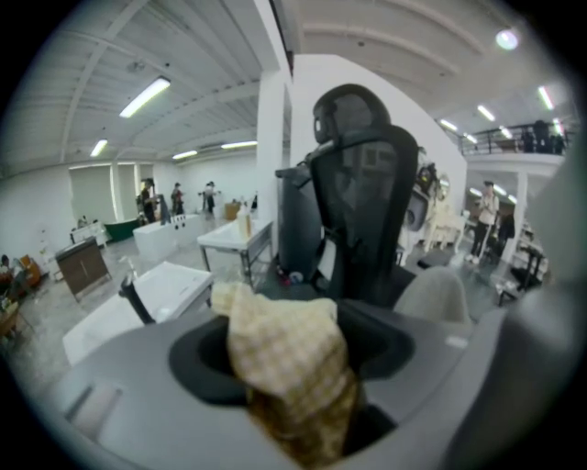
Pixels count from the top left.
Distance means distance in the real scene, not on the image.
The distance from the spot at (231,163) to the spot at (194,172) is 162 centimetres.
As the crow flies, the spot at (358,129) to the spot at (300,117) is 238 centimetres.
The straight-line distance between the spot at (345,232) and the spot at (178,249) is 321 centimetres.
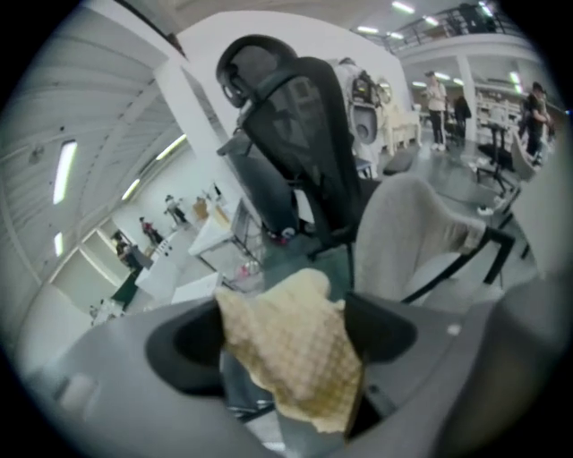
The distance from the spot at (257,122) to the spot at (250,178) is 59 centimetres.
As the crow flies, the spot at (329,186) to the spot at (183,177) is 524 centimetres.
The straight-line distance between the spot at (274,133) and the spot at (170,201) is 552 centimetres.
